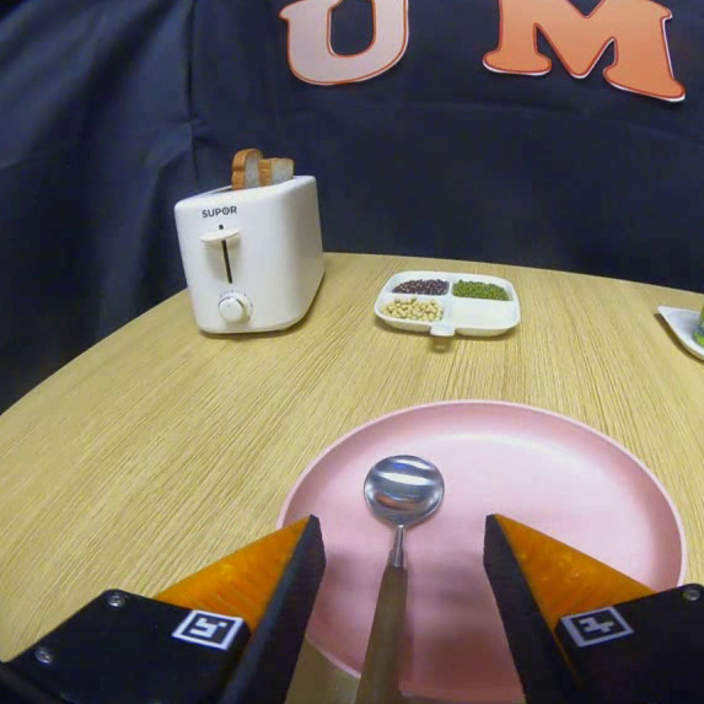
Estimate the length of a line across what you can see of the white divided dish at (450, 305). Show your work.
True size ≈ 16.2 cm
Opposite edges: (375, 301), (520, 308)
Size in the image = √((520 − 375)² + (308 − 301)²) = 145 px
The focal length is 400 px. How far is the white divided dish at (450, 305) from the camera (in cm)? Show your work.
Distance from the camera = focal length × true size / size in the image = 400 × 16.2 / 145 = 44.7 cm
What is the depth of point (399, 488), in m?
0.20
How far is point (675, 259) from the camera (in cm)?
58.2
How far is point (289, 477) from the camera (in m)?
0.23
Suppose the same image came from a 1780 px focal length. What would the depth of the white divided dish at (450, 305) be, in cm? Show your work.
Distance from the camera = focal length × true size / size in the image = 1780 × 16.2 / 145 = 198.9 cm
